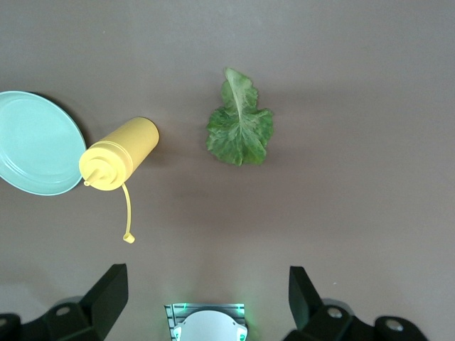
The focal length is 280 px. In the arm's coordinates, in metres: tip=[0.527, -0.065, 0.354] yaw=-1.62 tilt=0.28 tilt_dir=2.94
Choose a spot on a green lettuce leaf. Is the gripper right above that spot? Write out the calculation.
Green lettuce leaf: pixel (240, 129)
Where the gripper would land: (229, 131)
Error right in the picture ≈ 0.020 m
Error up in the picture ≈ 0.004 m
Picture right, in the arm's axes = (cos(yaw), sin(yaw)) = (cos(-1.62), sin(-1.62)) = (-0.049, -0.999)
Picture up, in the arm's axes = (-sin(yaw), cos(yaw)) = (0.999, -0.049)
Move = error right × picture right + error up × picture up = 0.020 × (-0.049, -0.999) + 0.004 × (0.999, -0.049) = (0.003, -0.020) m
Goal = tip + move = (0.527, -0.065) + (0.003, -0.020) = (0.530, -0.085) m
Length of the move = √(0.003² + (-0.020)²) = 0.02022 m
Lined up (within 0.02 m)? 0.02022 ≥ 0.02, so no
